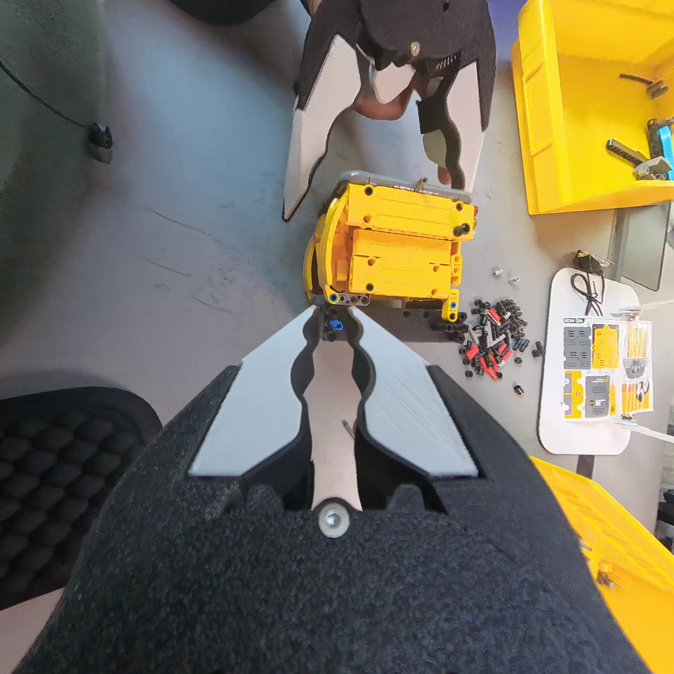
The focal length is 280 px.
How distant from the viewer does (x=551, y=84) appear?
10.80 inches

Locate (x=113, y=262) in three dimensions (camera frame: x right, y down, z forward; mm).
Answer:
(-165, -55, 209)

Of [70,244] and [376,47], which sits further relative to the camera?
[70,244]

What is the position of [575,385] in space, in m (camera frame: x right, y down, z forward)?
(0.289, 0.059, 0.343)

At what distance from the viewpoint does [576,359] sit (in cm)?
34.3

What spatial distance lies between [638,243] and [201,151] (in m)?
0.56

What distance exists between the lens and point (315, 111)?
17.1 cm

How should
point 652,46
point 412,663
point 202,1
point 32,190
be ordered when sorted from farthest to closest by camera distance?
point 652,46, point 202,1, point 32,190, point 412,663

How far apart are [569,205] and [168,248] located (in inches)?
14.75

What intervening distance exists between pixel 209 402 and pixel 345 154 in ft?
0.88

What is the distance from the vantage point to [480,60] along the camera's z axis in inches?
7.06

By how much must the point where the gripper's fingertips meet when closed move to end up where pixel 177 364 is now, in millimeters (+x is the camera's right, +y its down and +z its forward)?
(-125, 36, 68)

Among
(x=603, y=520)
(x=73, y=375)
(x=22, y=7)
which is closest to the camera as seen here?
(x=22, y=7)

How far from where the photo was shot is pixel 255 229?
240mm

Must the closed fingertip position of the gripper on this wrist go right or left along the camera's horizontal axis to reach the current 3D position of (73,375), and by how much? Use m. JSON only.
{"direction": "left", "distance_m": 0.187}

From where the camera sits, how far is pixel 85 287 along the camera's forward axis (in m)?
0.20

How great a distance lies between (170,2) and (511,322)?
0.42 m

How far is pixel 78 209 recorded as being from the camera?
0.20 m

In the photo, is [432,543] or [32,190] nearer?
[432,543]

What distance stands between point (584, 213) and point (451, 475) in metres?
0.46

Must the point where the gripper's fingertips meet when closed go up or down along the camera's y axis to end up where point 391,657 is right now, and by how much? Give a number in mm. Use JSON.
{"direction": "down", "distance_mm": 57}

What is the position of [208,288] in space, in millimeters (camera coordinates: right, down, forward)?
(-104, -40, 228)

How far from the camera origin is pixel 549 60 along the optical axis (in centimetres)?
27.2

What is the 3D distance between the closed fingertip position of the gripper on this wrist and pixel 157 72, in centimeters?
24.5

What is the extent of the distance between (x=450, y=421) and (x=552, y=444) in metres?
0.36

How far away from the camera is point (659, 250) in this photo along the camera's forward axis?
41.2cm
